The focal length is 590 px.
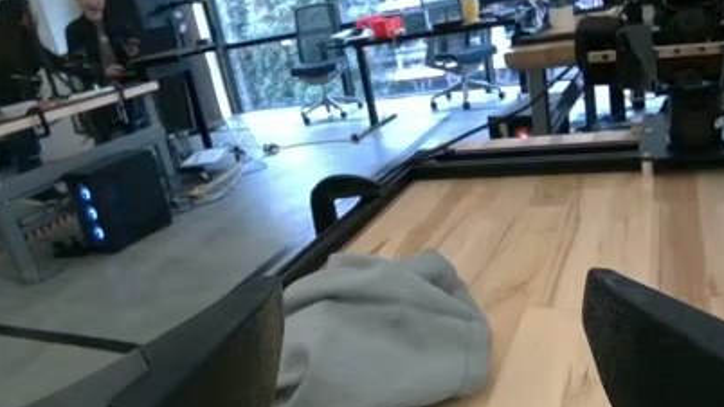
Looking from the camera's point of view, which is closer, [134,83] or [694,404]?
[694,404]

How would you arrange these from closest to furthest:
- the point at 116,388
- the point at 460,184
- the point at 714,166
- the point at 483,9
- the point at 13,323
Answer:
the point at 116,388 < the point at 714,166 < the point at 460,184 < the point at 13,323 < the point at 483,9

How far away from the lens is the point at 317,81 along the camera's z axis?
5683mm

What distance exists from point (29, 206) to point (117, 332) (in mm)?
1279

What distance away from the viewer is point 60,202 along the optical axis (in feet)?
11.35

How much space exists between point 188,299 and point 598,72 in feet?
7.94

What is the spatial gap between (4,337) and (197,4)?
11.555 feet

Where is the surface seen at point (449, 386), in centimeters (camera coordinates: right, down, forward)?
(5.5, 11.4, 36.4)

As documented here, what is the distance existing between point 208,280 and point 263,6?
11.784 feet

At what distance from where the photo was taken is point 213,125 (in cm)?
560.5

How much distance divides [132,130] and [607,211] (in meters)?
3.64

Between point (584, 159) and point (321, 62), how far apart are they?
5.06m

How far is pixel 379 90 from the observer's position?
5.53 m

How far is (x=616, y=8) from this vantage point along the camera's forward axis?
0.57 meters

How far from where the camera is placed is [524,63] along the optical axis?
202.6 cm

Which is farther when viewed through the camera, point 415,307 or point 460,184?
point 460,184

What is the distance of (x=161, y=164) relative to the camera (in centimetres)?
373.9

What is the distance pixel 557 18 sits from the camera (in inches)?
90.31

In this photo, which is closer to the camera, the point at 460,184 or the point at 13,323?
the point at 460,184

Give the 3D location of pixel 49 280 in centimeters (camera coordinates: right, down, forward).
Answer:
(-173.6, 42.5, 327.9)

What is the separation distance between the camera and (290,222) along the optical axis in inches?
132.86

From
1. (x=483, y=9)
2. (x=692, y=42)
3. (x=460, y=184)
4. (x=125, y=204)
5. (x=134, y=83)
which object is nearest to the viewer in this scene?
(x=692, y=42)

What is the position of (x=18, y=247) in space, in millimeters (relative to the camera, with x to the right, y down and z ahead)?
(-1879, 241, 3230)
